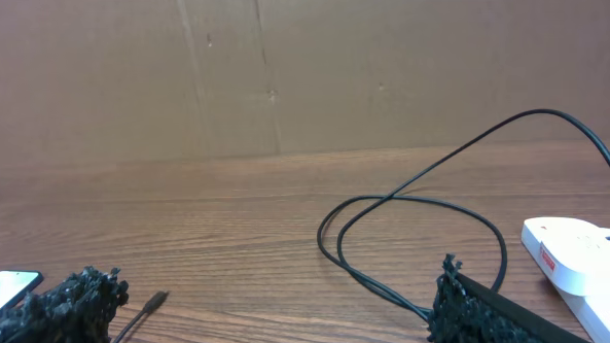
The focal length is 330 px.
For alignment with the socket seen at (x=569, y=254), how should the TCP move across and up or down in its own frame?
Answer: 0.230 meters right / 0.102 meters down
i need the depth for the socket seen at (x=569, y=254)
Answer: 0.261 meters
